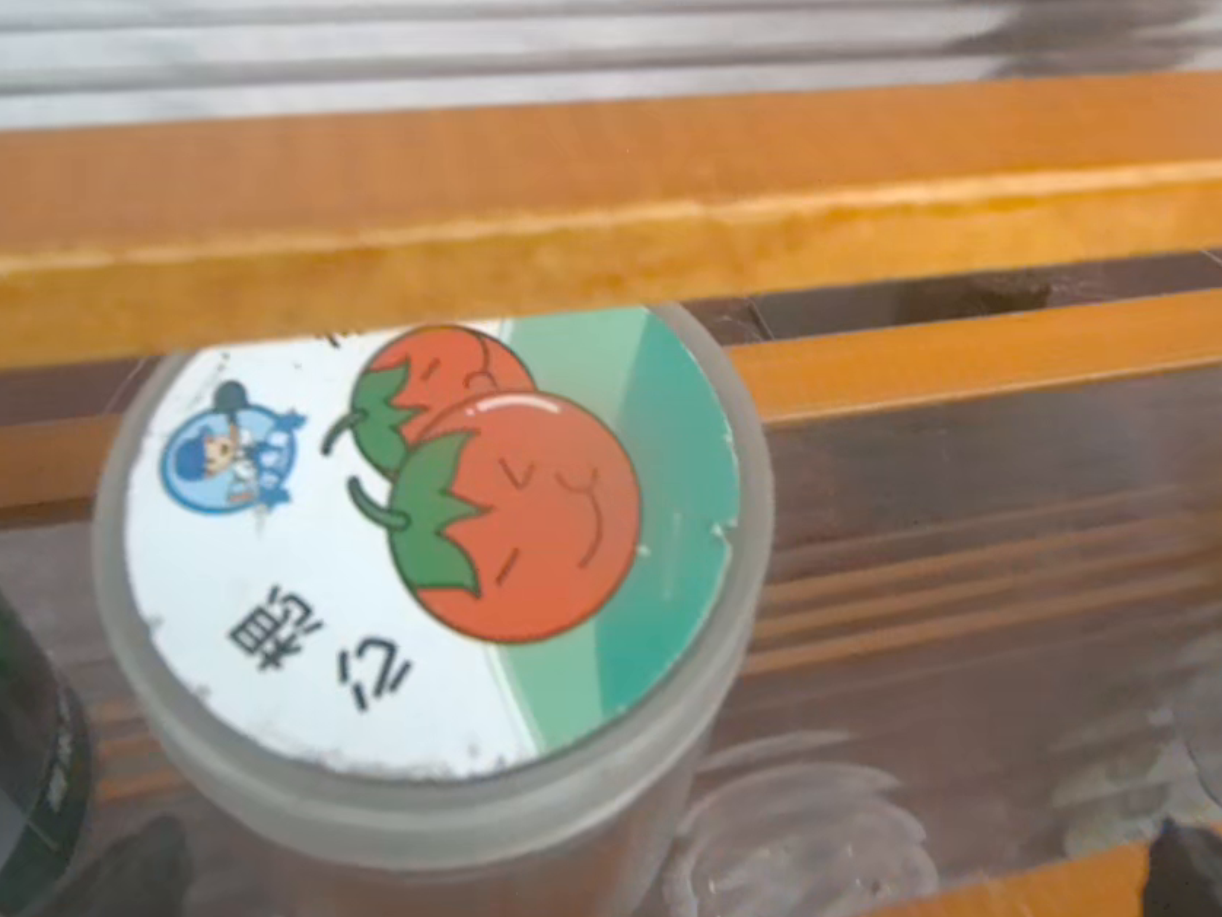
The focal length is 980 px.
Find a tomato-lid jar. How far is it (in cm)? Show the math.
Pixel: (433, 547)
Edge pixels: (133, 688), (748, 638)
Apparent span = √((748 - 133)² + (688 - 638)²) = 617 px
True span ≈ 6.8 cm
Depth = focal length · true span / apparent span = 980 · 6.8 / 617 = 10.8 cm
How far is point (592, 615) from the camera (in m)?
0.114
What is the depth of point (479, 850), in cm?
10.7
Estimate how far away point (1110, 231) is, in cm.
9.1
